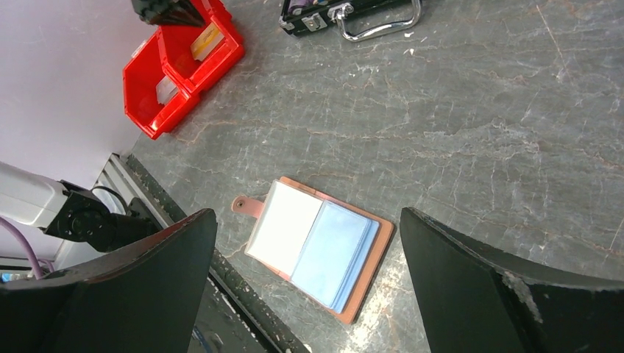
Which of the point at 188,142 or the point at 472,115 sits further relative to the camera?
the point at 188,142

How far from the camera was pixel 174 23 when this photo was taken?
1.641 feet

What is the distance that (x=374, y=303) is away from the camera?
0.959 ft

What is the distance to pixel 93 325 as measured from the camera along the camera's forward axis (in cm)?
6.6

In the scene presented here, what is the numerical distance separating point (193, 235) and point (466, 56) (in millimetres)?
314

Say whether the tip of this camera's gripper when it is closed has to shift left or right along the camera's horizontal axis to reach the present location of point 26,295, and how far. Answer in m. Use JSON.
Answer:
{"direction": "left", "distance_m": 0.044}

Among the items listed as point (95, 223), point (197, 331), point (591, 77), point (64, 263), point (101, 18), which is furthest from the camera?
point (64, 263)

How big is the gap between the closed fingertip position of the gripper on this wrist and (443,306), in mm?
69

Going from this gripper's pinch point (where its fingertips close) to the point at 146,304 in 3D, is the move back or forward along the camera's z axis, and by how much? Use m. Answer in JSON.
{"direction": "back", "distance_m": 0.063}

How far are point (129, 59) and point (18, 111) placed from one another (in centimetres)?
22.5

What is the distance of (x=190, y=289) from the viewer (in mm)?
118

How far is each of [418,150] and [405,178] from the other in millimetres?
31

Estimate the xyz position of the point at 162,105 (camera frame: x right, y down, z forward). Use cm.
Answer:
(-30.6, -14.9, 65.3)

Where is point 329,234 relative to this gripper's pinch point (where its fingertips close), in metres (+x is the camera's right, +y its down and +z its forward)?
(0.020, 0.042, 0.177)

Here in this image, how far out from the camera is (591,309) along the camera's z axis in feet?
0.16

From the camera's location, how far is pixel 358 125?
364mm

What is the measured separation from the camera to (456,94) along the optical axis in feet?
1.01

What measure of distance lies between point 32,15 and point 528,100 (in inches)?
30.45

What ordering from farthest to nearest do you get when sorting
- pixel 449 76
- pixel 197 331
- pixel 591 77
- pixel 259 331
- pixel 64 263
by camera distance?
pixel 64 263, pixel 197 331, pixel 259 331, pixel 449 76, pixel 591 77

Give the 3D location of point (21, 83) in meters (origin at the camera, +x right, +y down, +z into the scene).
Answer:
(-0.538, -0.176, 0.587)

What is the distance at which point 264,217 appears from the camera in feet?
1.21

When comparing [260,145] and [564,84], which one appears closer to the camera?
[564,84]

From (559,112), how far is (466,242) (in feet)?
0.76

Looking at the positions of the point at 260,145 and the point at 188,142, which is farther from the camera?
the point at 188,142

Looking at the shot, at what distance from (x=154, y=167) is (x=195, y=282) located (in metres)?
0.55

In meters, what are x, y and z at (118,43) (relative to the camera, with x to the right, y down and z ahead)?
(-0.401, -0.282, 0.658)

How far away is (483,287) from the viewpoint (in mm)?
79
